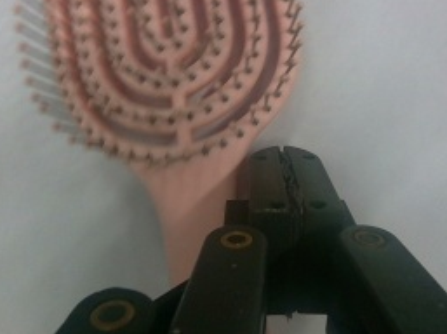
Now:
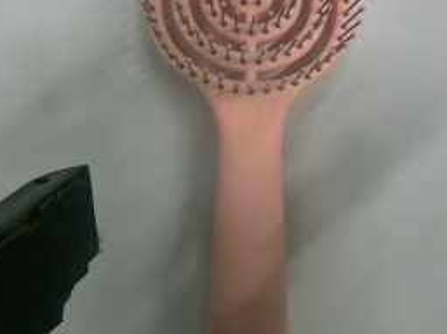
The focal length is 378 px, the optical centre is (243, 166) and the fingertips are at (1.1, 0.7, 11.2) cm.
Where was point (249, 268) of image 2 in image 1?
out of view
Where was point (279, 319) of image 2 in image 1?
out of view
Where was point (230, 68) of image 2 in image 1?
[157, 133]
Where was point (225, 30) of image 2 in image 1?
[143, 88]
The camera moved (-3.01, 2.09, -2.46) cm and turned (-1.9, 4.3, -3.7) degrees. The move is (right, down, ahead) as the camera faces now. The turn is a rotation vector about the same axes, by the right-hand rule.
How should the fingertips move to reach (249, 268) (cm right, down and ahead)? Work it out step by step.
In image 1: out of view, so can't triangulate
Depth by eye ≈ 10.1 cm
Right of the camera = (x − centre x) × depth / focal length = (249 − 243) × 10.1 / 378 = 0.2 cm
Down from the camera = (y − centre y) × depth / focal length = (268 − 166) × 10.1 / 378 = 2.7 cm
Offset = (right, down, depth) − fingertips = (0.2, 2.7, 10.1) − (1.1, 0.7, 11.2) = (-0.9, 2.0, -1.1) cm
Between the fingers? maybe
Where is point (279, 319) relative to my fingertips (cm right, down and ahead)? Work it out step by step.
In image 1: out of view, so can't triangulate
Depth by eye ≈ 10.1 cm
Right of the camera = (x − centre x) × depth / focal length = (279 − 243) × 10.1 / 378 = 1.0 cm
Down from the camera = (y − centre y) × depth / focal length = (319 − 166) × 10.1 / 378 = 4.1 cm
Offset = (right, down, depth) − fingertips = (1.0, 4.1, 10.1) − (1.1, 0.7, 11.2) = (-0.1, 3.4, -1.1) cm
Between the fingers? no
